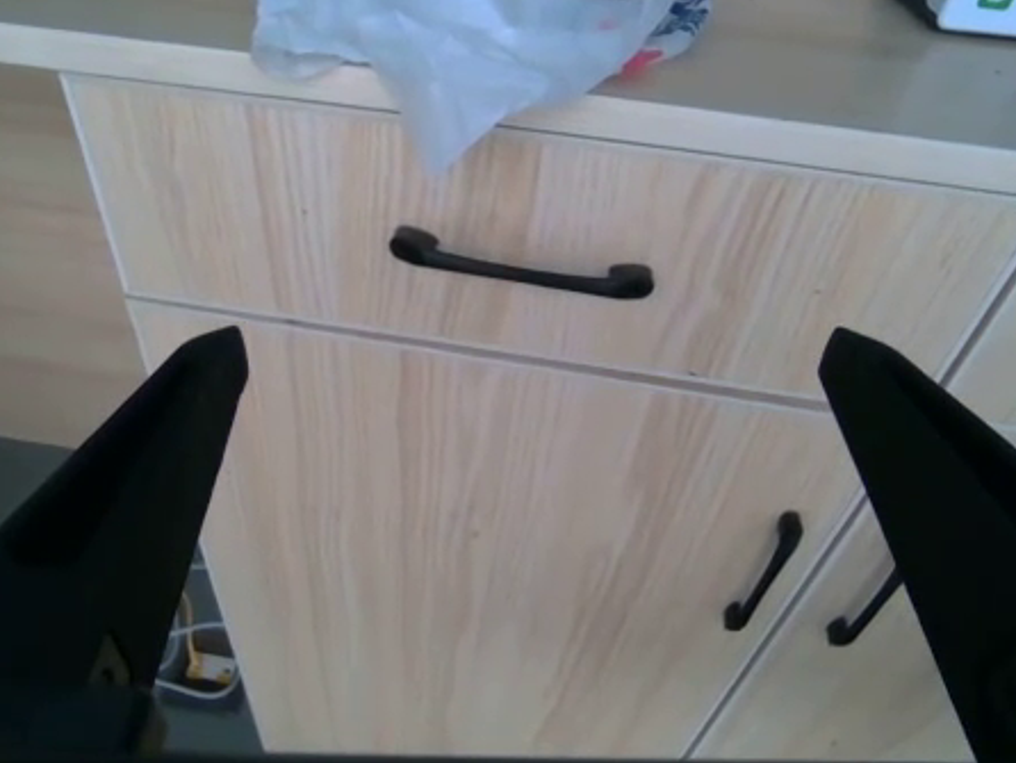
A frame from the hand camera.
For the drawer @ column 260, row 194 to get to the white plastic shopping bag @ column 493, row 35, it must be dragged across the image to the right.
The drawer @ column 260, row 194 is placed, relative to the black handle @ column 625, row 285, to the left in this shot.
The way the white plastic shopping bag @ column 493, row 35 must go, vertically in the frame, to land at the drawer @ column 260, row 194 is down.
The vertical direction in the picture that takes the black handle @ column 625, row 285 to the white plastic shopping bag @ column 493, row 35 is up.
